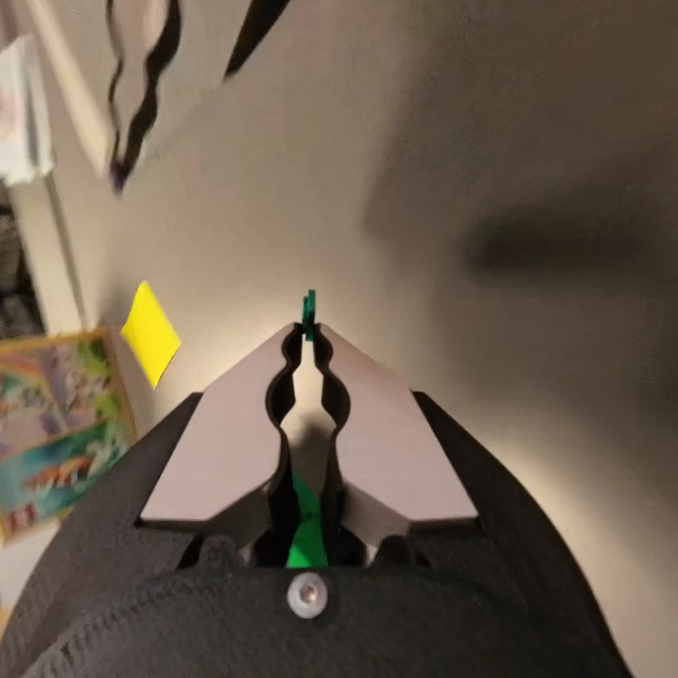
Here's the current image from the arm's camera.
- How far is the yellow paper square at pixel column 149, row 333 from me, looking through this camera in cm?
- 32.9 centimeters
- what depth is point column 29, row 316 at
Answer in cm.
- 247.6 centimeters
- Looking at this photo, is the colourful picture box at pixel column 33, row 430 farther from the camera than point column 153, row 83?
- Yes
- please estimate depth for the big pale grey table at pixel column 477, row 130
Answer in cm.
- 14.6 centimeters
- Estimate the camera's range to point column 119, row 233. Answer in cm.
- 32.5 centimeters
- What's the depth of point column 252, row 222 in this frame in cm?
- 22.4 centimeters
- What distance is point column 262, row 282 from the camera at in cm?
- 22.7 centimeters
